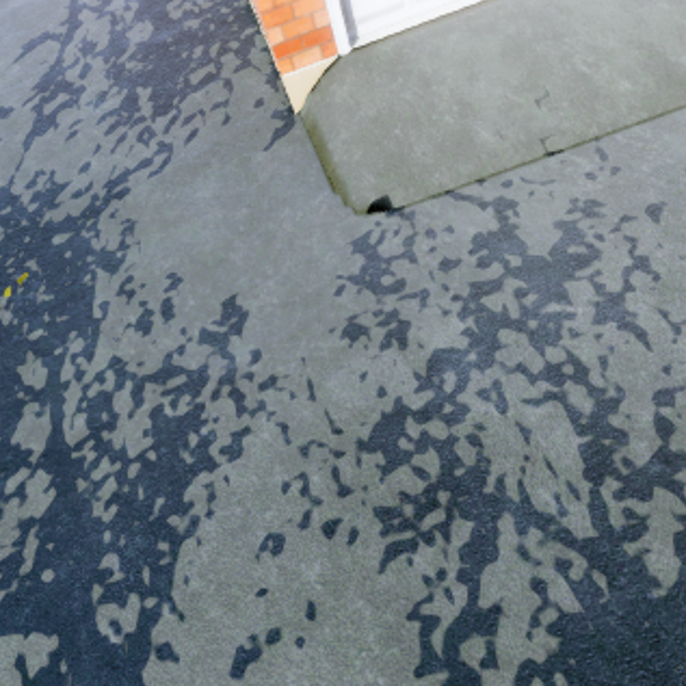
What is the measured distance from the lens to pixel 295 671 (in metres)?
2.94

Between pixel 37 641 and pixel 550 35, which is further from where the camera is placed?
pixel 550 35

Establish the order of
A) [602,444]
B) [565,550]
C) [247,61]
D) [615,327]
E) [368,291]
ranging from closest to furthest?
[565,550], [602,444], [615,327], [368,291], [247,61]

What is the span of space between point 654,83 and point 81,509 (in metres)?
4.06

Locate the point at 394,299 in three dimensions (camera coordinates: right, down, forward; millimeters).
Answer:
(266, -256, 3819)

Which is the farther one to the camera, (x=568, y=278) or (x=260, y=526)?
(x=568, y=278)

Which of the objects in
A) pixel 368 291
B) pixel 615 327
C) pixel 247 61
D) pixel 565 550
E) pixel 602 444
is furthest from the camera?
pixel 247 61

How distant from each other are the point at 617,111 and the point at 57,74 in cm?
488

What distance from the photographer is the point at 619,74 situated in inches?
168

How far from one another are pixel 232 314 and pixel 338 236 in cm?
79

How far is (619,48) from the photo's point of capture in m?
4.32

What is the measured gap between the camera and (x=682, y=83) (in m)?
4.21

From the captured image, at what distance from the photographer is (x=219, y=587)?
3.17 m

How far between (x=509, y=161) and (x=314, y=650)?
283cm

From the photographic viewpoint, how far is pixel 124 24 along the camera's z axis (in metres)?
6.33

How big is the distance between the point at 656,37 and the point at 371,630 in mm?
3794

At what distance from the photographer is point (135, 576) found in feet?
10.7

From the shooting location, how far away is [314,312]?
12.7 feet

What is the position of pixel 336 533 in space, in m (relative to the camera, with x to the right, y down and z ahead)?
(-0.05, 0.80, 3.20)

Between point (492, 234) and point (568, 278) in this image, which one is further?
point (492, 234)

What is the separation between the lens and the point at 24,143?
5482 mm

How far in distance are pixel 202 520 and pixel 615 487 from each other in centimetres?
179

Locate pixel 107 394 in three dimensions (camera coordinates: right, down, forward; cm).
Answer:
(-133, 28, 385)
